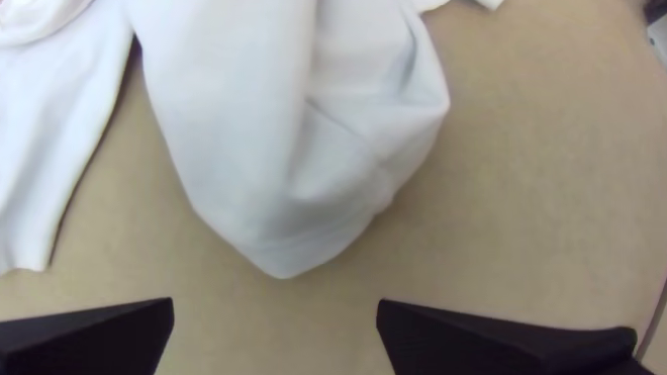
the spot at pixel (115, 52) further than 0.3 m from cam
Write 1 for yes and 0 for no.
0
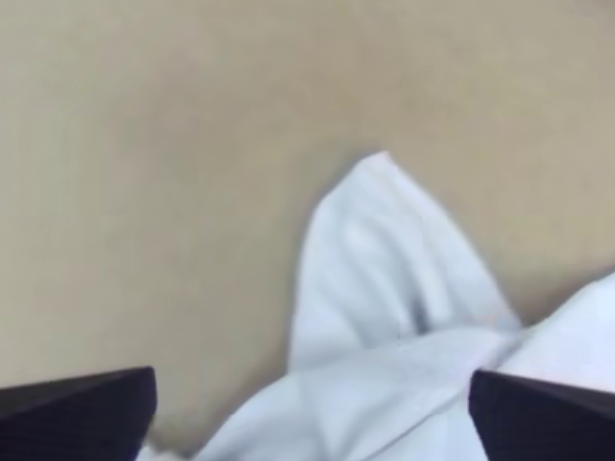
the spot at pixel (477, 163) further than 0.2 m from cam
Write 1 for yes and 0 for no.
1
